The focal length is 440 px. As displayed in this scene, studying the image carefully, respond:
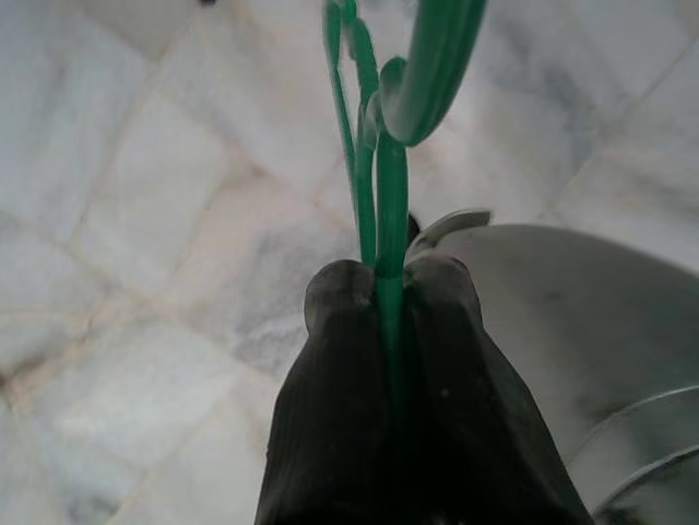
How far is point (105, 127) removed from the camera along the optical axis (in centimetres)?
60.1

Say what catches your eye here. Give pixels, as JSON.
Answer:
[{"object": "thin green plastic hanger", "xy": [379, 142]}]

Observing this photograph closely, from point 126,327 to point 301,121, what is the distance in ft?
1.28

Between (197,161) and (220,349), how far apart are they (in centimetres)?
27.2

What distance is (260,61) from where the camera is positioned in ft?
1.93

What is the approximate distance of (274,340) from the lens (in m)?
0.64

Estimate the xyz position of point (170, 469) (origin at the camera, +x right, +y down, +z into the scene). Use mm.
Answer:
(-276, 311, 669)

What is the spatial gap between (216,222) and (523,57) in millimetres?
482

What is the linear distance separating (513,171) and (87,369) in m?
0.69

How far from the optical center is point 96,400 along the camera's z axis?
2.144 feet

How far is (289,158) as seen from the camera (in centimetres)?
60.6

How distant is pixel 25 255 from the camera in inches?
24.58

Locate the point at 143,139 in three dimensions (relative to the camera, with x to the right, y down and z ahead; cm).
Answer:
(-28.8, -17.8, 60.3)

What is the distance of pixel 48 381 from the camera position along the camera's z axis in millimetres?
648

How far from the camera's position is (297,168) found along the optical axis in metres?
0.61
